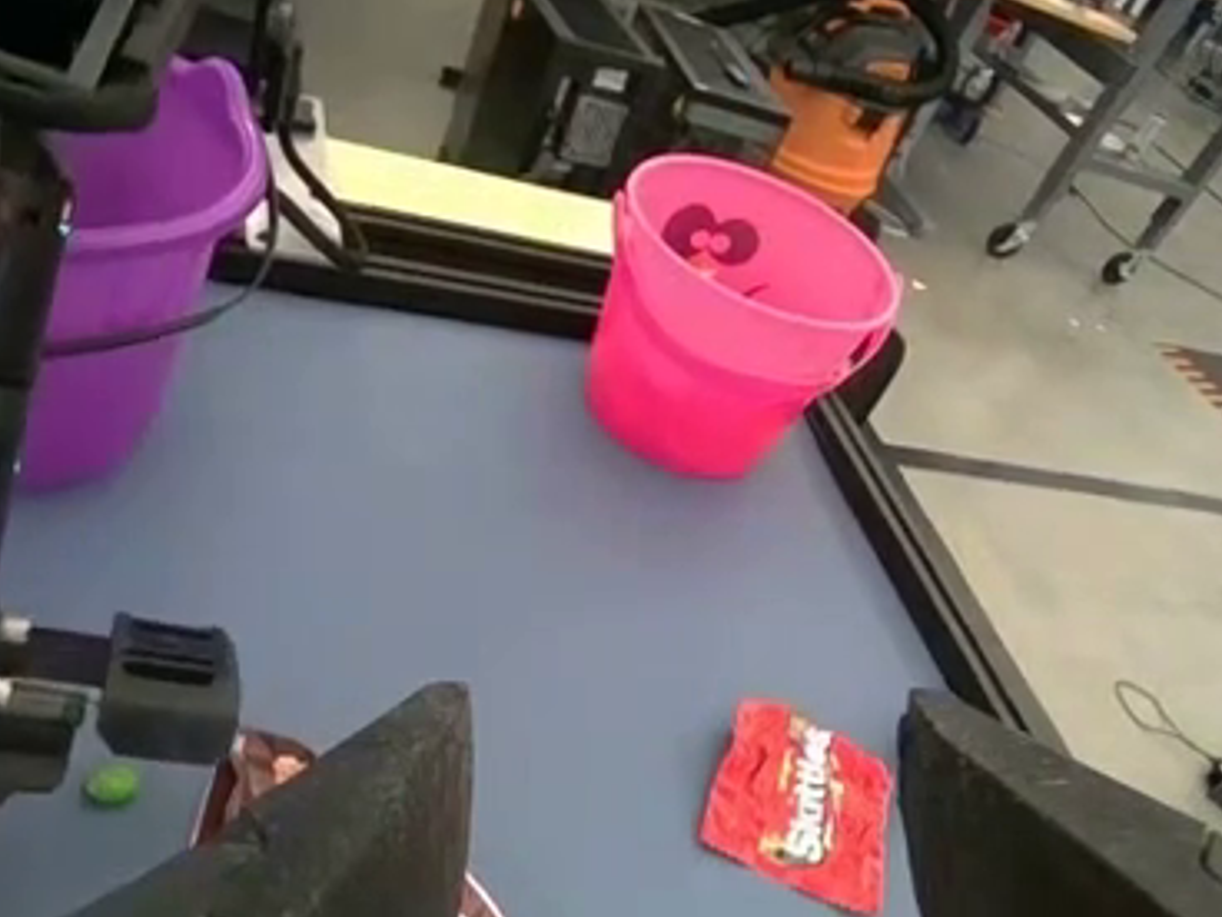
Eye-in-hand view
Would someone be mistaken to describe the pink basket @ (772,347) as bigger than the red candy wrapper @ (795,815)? no
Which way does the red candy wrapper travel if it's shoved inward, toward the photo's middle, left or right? left
